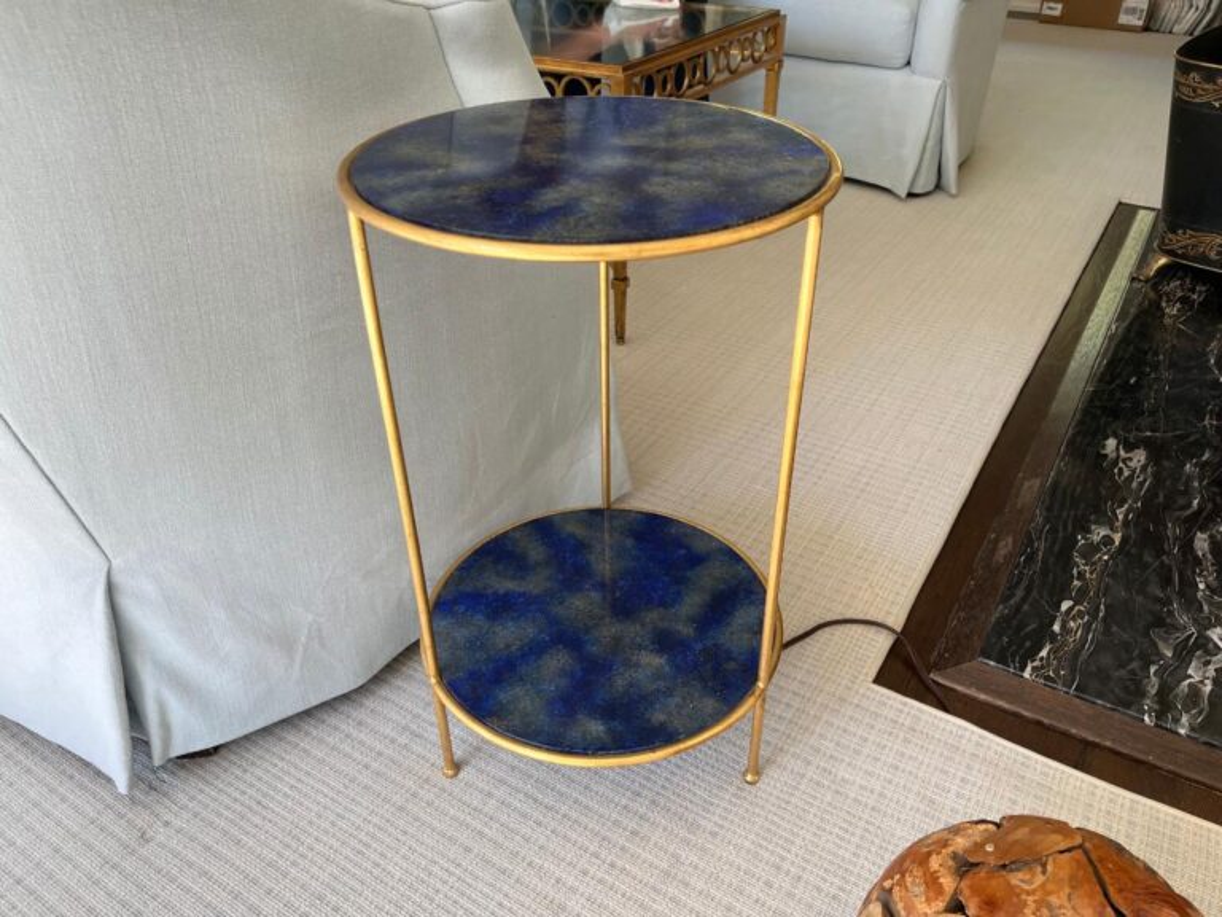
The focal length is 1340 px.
For the gold metal rod support at (786, 486), is its width over 0.08 ft? Yes or no?

No.

How far does the gold metal rod support at (786, 486) lie from the point of view of this shot?

It's 4.1 ft away.

